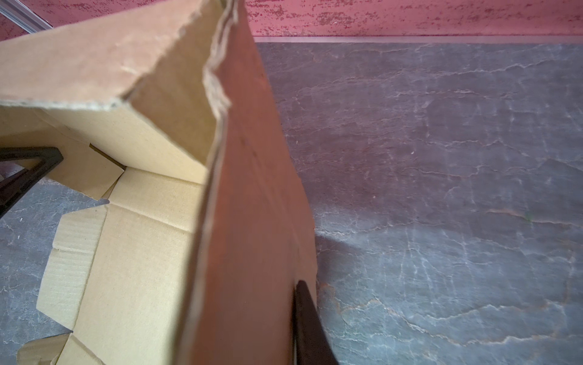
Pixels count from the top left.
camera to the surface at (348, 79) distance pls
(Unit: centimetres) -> Close to 27.1 cm.
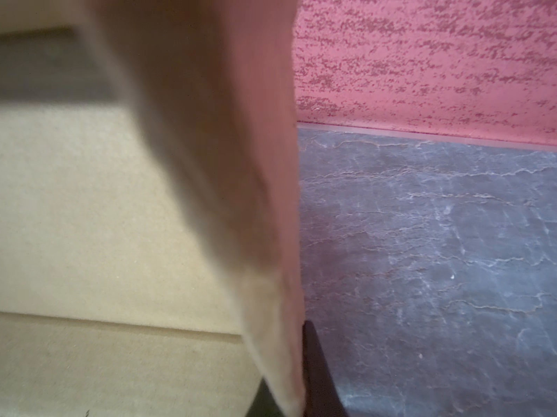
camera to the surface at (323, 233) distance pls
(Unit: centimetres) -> Close to 20.3 cm.
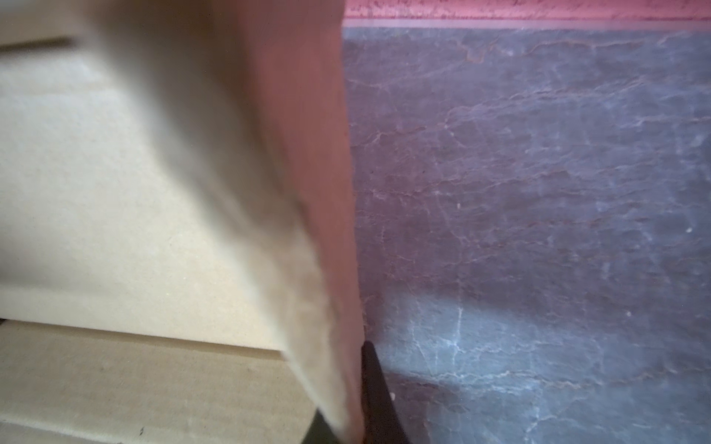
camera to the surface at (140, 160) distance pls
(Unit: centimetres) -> Close to 8.4 cm.
